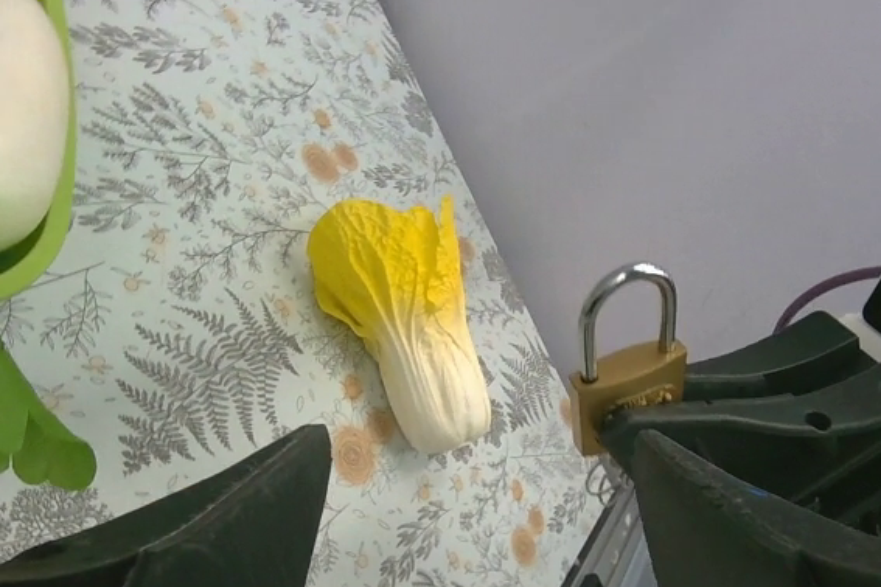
Query: Is the padlock on the gripper's line, within 3 centimetres? (Y/N)
Result: N
Query: Along the gripper's pointing direction, would the green bowl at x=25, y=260 lie beyond a 26 centimetres advance? (Y/N)
Result: N
Query: For alignment with the green bowl, what lateral step should the arm take? (in centimetres) Tell me briefly.
Result: Something like 18.7 centimetres left.
Query: Robot, how far forward along the gripper's axis is the padlock from your fingertips? (in centimetres) Tell me briefly.
Result: 3.1 centimetres ahead.
